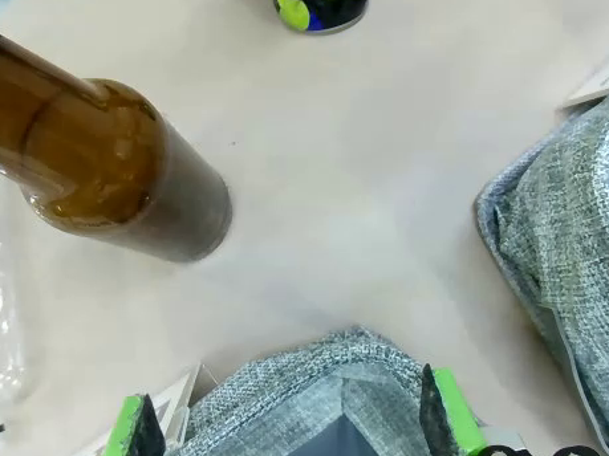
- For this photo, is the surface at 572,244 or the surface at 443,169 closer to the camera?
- The surface at 572,244.
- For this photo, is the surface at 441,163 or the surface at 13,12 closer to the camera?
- The surface at 441,163.
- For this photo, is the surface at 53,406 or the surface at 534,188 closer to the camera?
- The surface at 534,188.
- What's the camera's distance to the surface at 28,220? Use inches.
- Approximately 10.4 inches.
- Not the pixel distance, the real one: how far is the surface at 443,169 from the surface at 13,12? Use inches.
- Approximately 12.8 inches.
